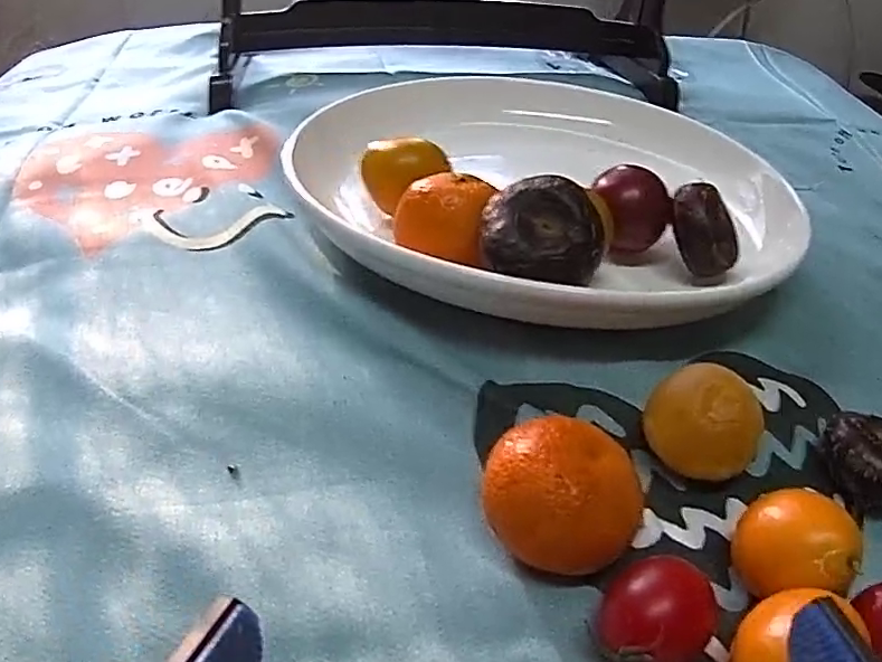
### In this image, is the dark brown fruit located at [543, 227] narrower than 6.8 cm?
Yes.

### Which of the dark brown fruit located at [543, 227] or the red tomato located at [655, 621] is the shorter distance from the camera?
The closer one is the red tomato.

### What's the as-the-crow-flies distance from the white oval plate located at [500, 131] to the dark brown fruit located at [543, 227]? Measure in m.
Approximately 0.193 m.

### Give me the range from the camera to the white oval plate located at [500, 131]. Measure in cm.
The depth is 39.3 cm.

